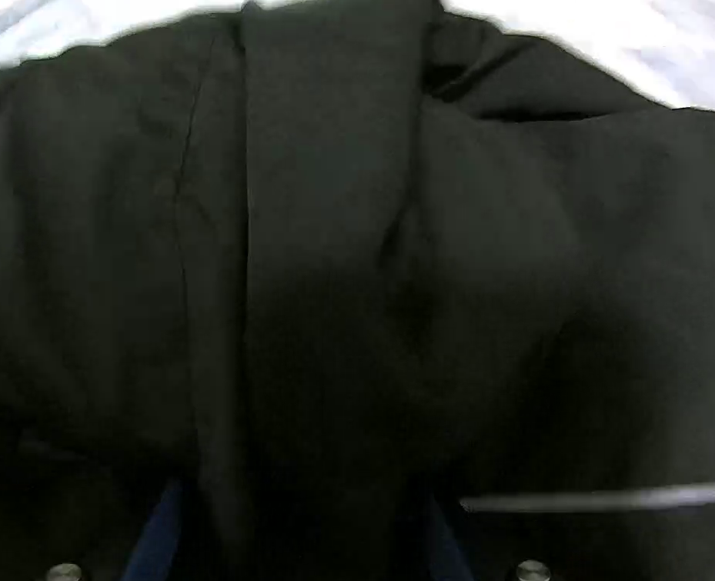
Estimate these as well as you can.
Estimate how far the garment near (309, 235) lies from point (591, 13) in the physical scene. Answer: 27.5 cm.
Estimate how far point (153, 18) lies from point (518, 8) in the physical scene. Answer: 23.4 cm.
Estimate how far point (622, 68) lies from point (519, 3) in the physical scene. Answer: 7.5 cm.
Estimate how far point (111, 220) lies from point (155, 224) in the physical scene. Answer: 1.2 cm.
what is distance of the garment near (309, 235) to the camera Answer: 10.1 cm.
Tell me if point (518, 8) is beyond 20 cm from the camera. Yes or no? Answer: Yes.
